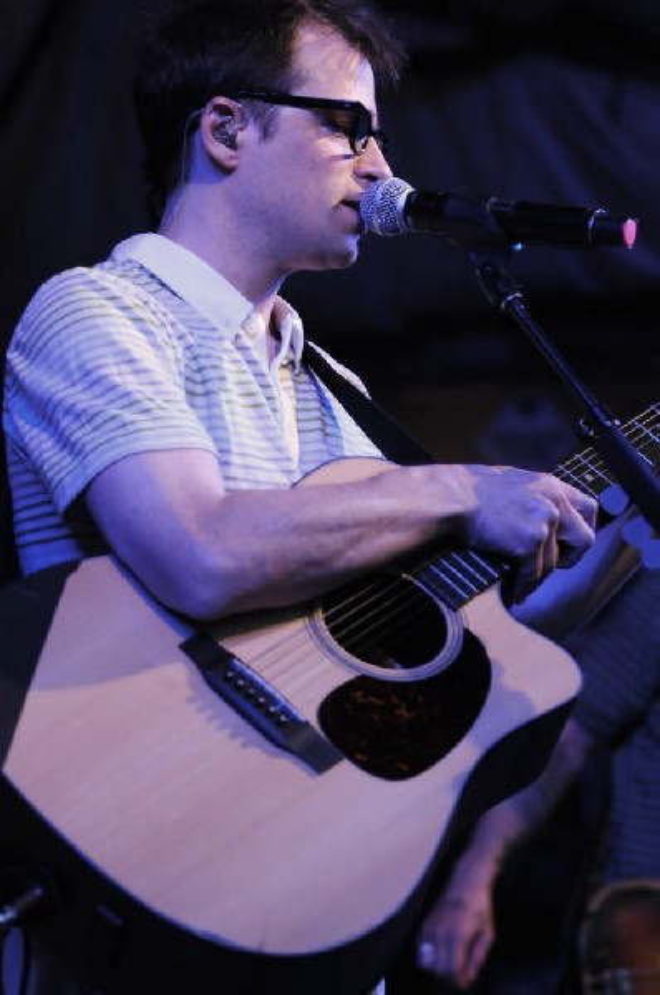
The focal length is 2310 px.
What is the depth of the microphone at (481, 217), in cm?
178.5
